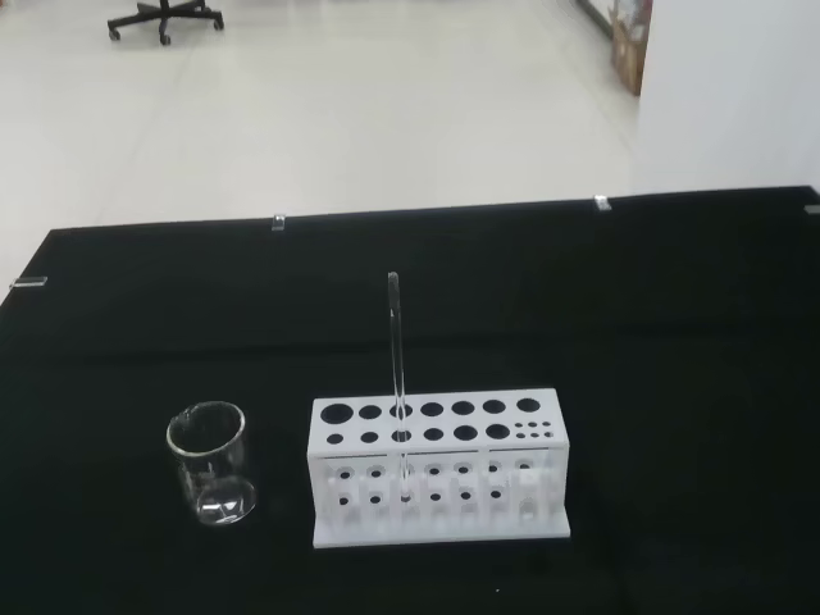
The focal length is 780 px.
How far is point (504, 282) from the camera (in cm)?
103.9
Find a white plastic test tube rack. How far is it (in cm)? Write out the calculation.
Position in the image: (488, 451)
Edge pixels: (311, 473), (567, 462)
Apparent size = sqrt((567 - 311)^2 + (473 - 462)^2) = 256 px
True size ≈ 22.5 cm
Depth = focal length * true size / apparent size = 780 * 22.5 / 256 = 68.6 cm
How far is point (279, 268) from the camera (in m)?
1.09
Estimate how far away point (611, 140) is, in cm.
311.9
